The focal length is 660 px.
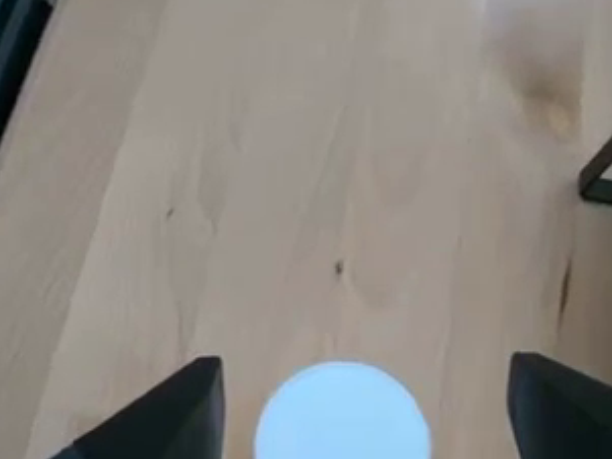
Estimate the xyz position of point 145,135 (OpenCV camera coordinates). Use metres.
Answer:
(-0.066, -0.039, 0.278)

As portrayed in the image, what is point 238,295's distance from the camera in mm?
251

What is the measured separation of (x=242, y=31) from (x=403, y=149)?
9.0 cm

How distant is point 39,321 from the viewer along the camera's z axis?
24.5 centimetres

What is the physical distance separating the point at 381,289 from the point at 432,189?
4.9cm

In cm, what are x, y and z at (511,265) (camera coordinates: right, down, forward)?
(8.1, 1.4, 26.1)

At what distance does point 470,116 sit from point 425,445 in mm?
162

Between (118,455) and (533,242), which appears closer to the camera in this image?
(118,455)

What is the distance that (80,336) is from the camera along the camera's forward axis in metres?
0.24

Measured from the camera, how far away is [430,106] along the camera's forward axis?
288 millimetres

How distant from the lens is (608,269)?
26.2 centimetres

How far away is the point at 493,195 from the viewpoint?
273 millimetres

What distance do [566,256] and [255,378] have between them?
0.13 metres

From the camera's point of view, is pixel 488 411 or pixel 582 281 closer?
pixel 488 411

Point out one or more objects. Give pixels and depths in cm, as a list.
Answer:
- white cap (342,449): 16.9 cm

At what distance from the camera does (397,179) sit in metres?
0.27

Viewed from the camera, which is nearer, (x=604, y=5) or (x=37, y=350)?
(x=37, y=350)

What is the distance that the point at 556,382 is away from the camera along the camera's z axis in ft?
0.30
